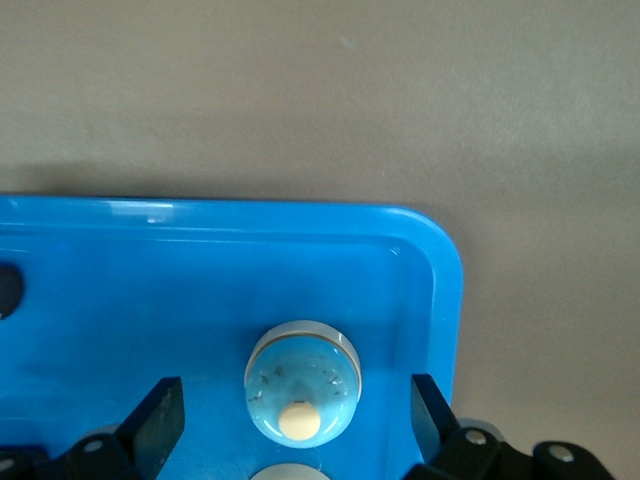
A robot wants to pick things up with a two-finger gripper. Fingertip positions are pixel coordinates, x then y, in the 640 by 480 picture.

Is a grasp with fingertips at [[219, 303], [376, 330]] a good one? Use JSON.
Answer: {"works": false, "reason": "slips"}

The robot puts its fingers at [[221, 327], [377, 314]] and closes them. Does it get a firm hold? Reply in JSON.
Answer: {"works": false, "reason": "slips"}

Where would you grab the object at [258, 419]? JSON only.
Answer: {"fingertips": [[228, 365], [382, 383]]}

